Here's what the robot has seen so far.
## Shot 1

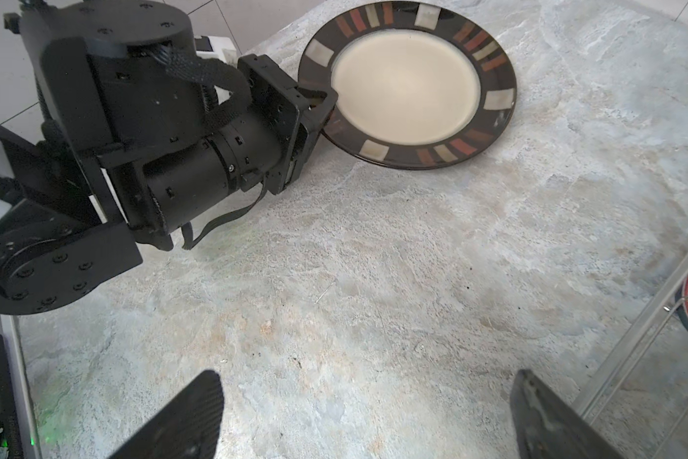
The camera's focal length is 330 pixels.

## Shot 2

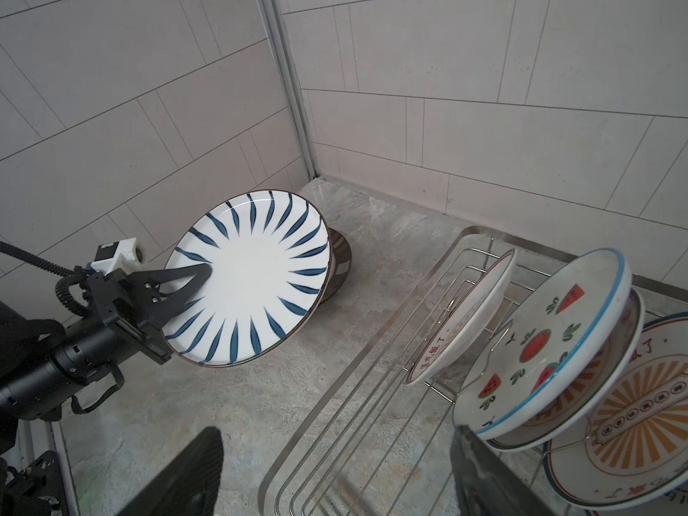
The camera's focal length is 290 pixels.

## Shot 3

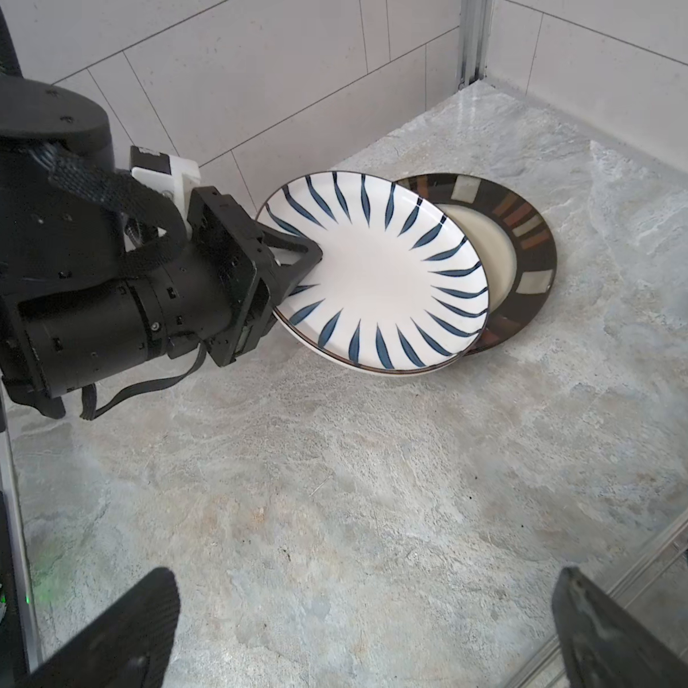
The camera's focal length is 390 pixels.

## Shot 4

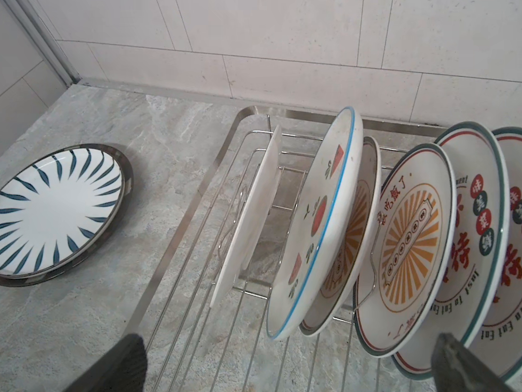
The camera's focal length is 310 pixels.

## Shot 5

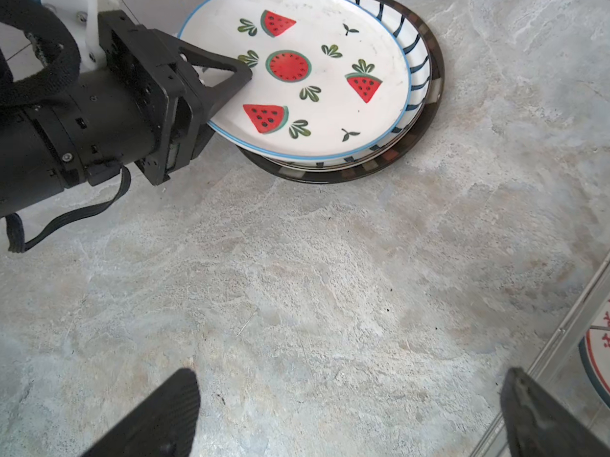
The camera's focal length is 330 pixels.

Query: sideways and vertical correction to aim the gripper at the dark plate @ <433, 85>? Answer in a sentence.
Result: For the TCP to aim directly at the dark plate @ <433, 85>, the required in-plane correction is 9.1 cm to the right and 3.8 cm up.
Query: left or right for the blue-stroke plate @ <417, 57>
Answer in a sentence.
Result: To grasp the blue-stroke plate @ <417, 57>, the jaws have to slide right.
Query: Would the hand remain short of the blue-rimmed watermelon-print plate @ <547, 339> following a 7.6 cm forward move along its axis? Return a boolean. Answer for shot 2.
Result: true
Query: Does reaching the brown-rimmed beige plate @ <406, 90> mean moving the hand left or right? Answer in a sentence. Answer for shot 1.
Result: To bring the tool in line with the brown-rimmed beige plate @ <406, 90>, nudge it right.
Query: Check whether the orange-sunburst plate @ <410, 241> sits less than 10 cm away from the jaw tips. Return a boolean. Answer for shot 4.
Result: false
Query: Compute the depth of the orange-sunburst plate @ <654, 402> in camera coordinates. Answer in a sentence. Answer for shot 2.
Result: The orange-sunburst plate @ <654, 402> appears at a camera distance of 23.6 cm.
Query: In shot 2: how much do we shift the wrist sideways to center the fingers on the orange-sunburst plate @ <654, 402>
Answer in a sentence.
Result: In the left-right direction, the orange-sunburst plate @ <654, 402> is displaced from the claw by 26.9 cm to the right.
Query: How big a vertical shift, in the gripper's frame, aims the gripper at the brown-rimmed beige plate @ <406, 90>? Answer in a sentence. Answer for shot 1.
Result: The TCP, moving up or down in the tool frame to center on the brown-rimmed beige plate @ <406, 90>, needs to go 2.4 cm up.
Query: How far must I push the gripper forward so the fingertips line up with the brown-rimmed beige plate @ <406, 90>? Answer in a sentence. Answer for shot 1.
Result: For the fingertips to be even with the brown-rimmed beige plate @ <406, 90>, the arm must advance 31.9 cm.
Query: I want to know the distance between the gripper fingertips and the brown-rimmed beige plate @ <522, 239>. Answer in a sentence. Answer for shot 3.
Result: The gap between the jaw tips and the brown-rimmed beige plate @ <522, 239> is about 37.2 cm.
